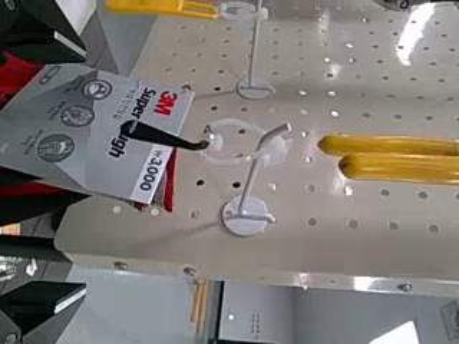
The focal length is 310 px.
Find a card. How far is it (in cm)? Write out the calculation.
Location: (92, 132)
Endpoints: (0, 110), (169, 148)
Apparent size = sqrt((169 - 0)**2 + (148 - 110)**2) = 173 px
Real size ~ 8.4 cm
Distance = focal length * real size / apparent size = 310 * 8.4 / 173 = 15.1 cm
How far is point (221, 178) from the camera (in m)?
0.25
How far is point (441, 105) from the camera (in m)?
0.30
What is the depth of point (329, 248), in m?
0.21
